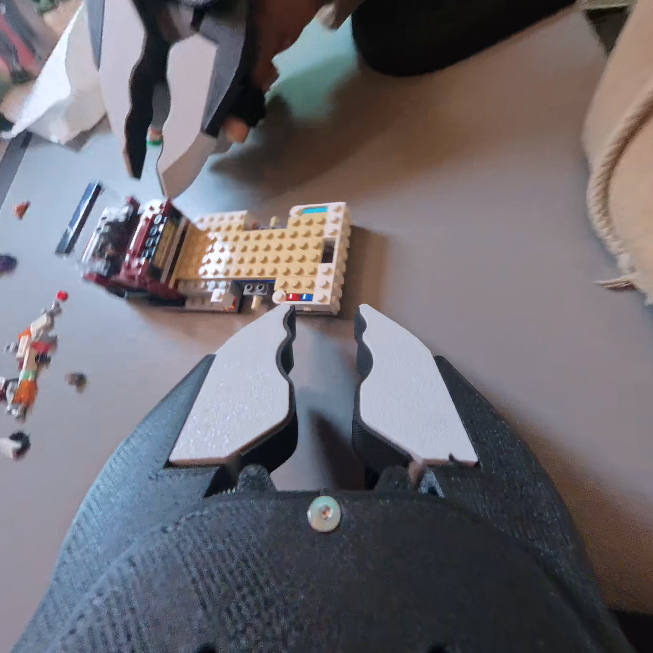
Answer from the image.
| camera range gap the spot at pixel <61, 260> over the spot at pixel <305, 367> (metres) | 0.097 |
| more distant: the spot at pixel <368, 346> or the spot at pixel <49, 174> | spot at pixel <49, 174> |
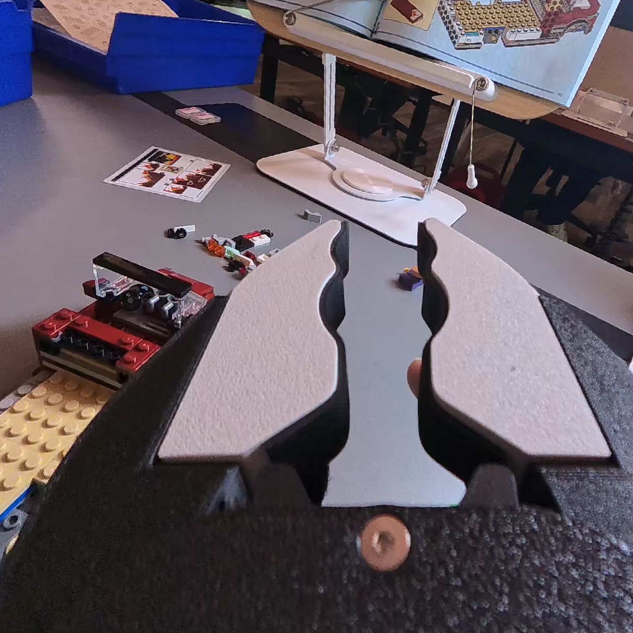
| camera range gap the spot at pixel <67, 15> over the spot at pixel <16, 250> (metres) | 0.267 |
| more distant: the spot at pixel <212, 108> or the spot at pixel <215, 2> | spot at pixel <215, 2> |
